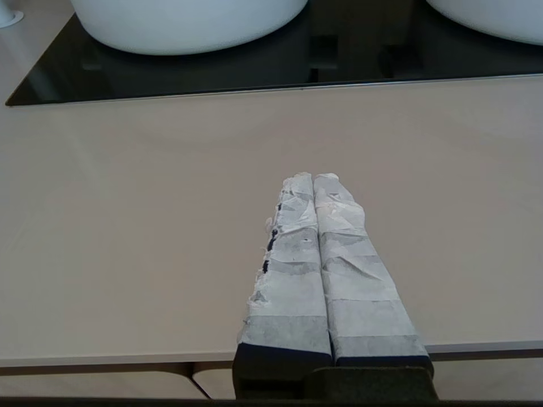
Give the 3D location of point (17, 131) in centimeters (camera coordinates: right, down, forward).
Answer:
(-26.4, -7.5, 38.8)

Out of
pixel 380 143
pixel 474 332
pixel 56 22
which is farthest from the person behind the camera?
pixel 56 22

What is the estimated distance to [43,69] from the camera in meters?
0.461

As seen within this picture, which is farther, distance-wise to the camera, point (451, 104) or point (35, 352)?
point (451, 104)

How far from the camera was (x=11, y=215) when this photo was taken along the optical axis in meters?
0.315

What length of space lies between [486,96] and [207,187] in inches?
11.66

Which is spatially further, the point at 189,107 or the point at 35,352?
the point at 189,107

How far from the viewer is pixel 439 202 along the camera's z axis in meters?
0.287

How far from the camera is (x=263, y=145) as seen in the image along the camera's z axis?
34.7 cm

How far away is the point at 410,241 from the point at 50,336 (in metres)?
0.256

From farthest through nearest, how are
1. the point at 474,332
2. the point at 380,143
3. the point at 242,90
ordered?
the point at 242,90 → the point at 380,143 → the point at 474,332

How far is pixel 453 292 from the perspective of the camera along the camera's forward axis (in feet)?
0.781

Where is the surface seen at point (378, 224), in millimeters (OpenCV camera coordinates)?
(82, 16, 279)

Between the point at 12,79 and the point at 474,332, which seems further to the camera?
the point at 12,79

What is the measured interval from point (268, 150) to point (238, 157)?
0.029 meters

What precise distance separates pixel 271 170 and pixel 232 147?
50 mm

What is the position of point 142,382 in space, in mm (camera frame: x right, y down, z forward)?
(-84, 116, 237)

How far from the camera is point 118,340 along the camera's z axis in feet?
0.778

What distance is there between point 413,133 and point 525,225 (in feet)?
0.407

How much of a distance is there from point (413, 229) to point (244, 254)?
0.422 feet

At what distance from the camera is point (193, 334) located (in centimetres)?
23.5

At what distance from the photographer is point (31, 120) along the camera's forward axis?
1.304 feet

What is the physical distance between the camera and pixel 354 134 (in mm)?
347
